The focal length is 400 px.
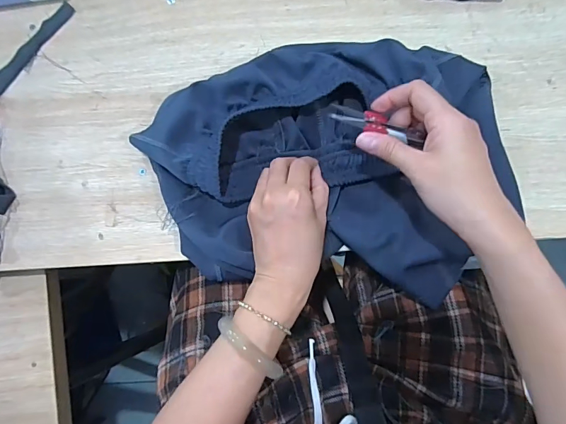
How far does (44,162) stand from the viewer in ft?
1.437

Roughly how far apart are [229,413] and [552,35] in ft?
1.611

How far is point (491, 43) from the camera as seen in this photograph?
42.9 centimetres

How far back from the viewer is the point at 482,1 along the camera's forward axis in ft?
1.429

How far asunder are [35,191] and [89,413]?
3.066 feet

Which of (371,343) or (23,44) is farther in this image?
(23,44)

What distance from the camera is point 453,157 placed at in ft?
0.959

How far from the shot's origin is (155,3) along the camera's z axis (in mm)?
457

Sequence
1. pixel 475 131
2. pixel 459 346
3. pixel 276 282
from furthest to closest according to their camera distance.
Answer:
pixel 459 346 > pixel 276 282 > pixel 475 131

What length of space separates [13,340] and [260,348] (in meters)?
0.327

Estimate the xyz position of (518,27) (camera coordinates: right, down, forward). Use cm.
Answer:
(25.5, -20.0, 42.9)

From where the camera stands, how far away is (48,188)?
0.435 meters

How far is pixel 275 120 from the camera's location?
40.8cm

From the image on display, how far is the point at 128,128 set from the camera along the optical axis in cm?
43.7

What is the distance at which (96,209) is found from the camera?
429 millimetres

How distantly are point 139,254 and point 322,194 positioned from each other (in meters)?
0.205

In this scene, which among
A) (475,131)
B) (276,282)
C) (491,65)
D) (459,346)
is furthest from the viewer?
(491,65)

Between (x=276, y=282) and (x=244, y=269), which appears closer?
(x=276, y=282)

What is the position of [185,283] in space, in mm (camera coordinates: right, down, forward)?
(-115, 83, 465)

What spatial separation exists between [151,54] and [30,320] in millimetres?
336

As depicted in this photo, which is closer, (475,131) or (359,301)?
(475,131)

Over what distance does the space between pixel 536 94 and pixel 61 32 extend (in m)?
0.533

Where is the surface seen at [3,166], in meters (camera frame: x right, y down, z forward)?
(-0.310, -0.051, 0.442)
